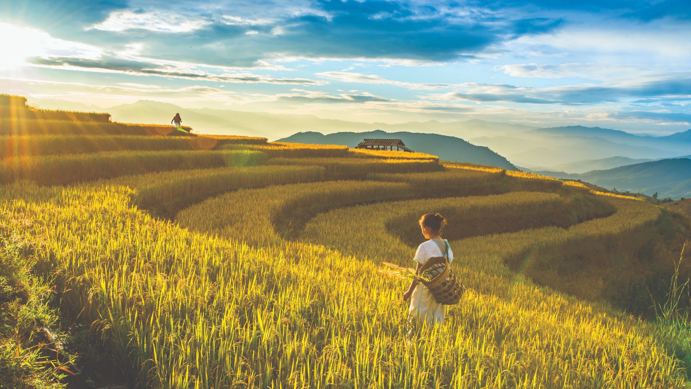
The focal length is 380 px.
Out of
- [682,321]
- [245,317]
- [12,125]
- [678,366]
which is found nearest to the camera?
[245,317]

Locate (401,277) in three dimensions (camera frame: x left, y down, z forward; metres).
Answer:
(-0.57, 0.85, 3.93)

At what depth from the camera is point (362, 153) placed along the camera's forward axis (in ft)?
94.6

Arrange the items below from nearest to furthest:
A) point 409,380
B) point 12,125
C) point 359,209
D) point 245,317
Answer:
1. point 409,380
2. point 245,317
3. point 359,209
4. point 12,125

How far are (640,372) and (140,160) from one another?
1563cm

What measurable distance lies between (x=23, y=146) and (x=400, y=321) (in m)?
15.7

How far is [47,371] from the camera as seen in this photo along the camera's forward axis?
2.18 meters

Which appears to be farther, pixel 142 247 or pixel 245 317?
pixel 142 247

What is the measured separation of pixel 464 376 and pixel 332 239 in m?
6.83

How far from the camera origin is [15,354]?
2158mm

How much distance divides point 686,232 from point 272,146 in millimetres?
23624

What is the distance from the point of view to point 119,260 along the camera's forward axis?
13.4 feet

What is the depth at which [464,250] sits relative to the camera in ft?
35.9

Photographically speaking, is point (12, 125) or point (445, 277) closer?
point (445, 277)

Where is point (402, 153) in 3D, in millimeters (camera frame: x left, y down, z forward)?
(-4538, -3242, 30734)

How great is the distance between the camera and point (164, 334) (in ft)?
9.16

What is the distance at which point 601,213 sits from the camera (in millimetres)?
20531

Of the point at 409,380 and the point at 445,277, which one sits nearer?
the point at 409,380

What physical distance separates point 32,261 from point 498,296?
6.34 metres

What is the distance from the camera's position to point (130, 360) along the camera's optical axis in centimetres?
282

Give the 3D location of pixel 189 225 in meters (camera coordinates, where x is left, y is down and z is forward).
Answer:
(3.39, 0.67, 8.31)

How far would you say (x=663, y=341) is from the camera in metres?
4.86

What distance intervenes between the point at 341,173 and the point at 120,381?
16601 millimetres
